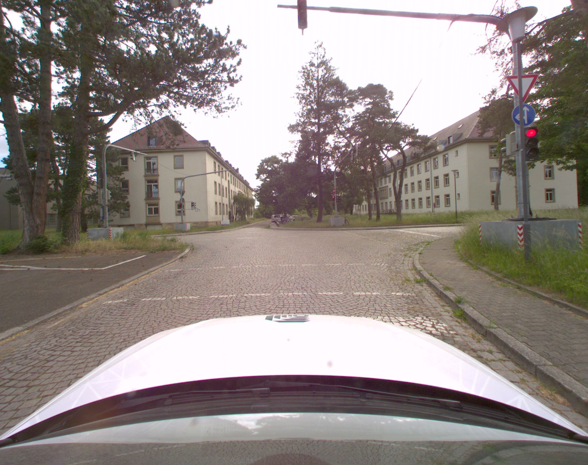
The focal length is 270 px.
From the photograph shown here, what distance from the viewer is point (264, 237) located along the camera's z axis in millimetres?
19353

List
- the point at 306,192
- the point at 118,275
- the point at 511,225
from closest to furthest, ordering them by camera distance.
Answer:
the point at 511,225 → the point at 118,275 → the point at 306,192

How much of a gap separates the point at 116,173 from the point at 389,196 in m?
61.6

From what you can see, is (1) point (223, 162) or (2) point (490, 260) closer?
(2) point (490, 260)

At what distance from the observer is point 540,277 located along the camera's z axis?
4.95 m

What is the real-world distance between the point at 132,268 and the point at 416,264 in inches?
349

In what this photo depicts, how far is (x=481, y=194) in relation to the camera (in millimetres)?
41455

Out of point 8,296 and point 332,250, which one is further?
point 332,250

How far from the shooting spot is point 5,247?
11350 mm

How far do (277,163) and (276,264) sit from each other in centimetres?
4449

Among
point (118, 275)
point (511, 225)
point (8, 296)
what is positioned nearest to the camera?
point (8, 296)

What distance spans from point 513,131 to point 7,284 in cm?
1383

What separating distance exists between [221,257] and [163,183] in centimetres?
3407

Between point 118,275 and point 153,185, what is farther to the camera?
point 153,185

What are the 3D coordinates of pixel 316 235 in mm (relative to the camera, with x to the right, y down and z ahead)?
(1583, 165, 19935)

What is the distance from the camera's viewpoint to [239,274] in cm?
726

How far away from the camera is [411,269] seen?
7.54 meters

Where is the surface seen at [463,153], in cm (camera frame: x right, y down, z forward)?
(2647, -1231, 4217)

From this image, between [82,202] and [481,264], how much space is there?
1717cm

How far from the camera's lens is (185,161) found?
3877cm

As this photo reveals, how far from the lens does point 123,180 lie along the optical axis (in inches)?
1515

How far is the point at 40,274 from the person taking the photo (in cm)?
764

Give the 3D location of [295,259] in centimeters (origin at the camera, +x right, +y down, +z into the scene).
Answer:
(1, 91, 929)
